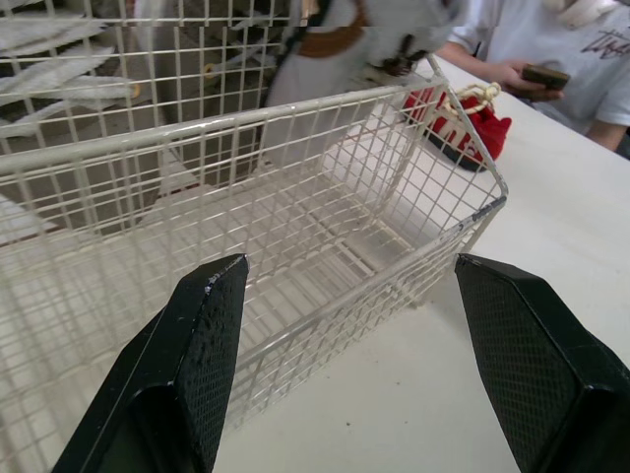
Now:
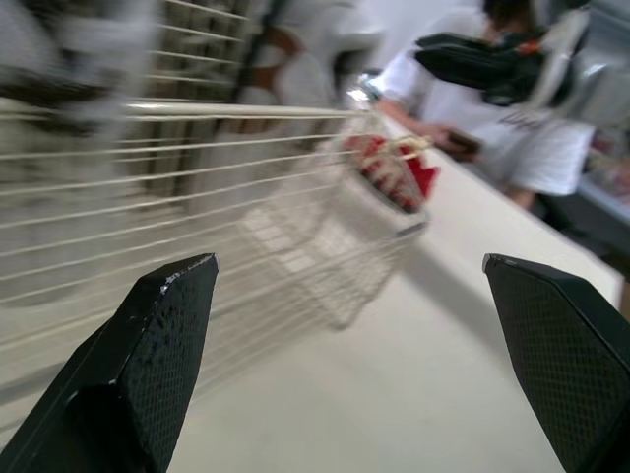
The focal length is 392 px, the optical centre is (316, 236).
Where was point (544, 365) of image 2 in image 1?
on the gripper
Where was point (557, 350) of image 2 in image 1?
on the gripper
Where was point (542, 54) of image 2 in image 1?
out of view
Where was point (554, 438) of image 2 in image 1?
on the gripper
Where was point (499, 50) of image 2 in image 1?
out of view
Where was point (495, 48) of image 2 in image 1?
out of view
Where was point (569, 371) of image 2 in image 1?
on the gripper
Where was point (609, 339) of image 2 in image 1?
on the gripper
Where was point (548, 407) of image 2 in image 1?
on the gripper
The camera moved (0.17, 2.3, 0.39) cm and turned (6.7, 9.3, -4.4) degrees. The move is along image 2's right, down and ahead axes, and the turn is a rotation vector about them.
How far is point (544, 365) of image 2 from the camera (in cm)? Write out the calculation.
In image 1: it moves with the camera, so can't triangulate
Estimated depth ≈ 7.5 cm
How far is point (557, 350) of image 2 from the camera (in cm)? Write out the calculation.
In image 1: it moves with the camera, so can't triangulate
Estimated depth ≈ 7.3 cm
